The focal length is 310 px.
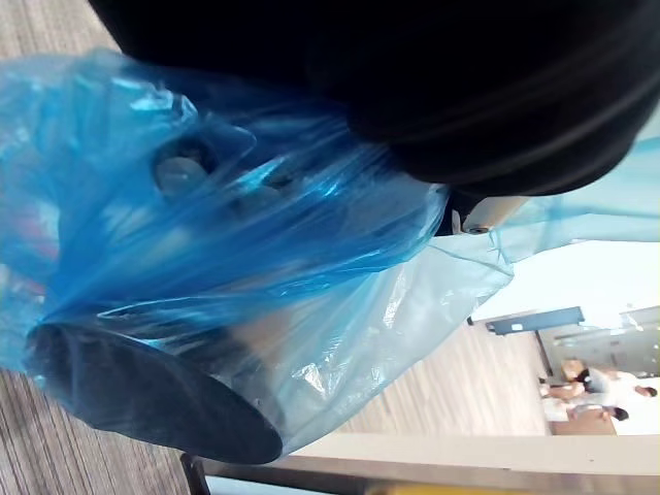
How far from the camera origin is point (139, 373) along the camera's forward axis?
0.296ft

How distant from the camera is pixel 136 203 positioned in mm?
84

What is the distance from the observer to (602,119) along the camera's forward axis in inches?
1.85

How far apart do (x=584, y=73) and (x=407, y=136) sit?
0.091ft

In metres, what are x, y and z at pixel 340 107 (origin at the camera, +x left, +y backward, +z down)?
(-0.001, -0.076, -0.036)

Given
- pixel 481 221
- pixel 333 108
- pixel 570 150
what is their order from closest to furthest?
pixel 570 150 < pixel 333 108 < pixel 481 221

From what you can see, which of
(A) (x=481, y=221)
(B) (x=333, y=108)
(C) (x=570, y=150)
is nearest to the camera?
(C) (x=570, y=150)

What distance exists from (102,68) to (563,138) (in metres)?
0.10

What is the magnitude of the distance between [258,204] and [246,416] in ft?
0.20

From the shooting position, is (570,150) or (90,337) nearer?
(570,150)

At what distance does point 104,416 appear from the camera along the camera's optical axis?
0.10 metres

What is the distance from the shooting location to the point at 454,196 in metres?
0.10

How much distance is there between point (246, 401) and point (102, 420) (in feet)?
0.15

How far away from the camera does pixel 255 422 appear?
9.4 centimetres

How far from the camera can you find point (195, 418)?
9.4 centimetres

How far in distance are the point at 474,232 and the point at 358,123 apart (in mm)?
75

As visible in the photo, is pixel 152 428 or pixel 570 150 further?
pixel 152 428

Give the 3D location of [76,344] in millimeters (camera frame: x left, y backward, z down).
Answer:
(75, -90, 25)

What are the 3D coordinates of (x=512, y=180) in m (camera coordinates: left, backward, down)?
(-0.033, -0.060, -0.015)

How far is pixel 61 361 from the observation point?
9.1 centimetres

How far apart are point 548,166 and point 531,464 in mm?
372

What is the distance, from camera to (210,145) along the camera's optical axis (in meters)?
0.08
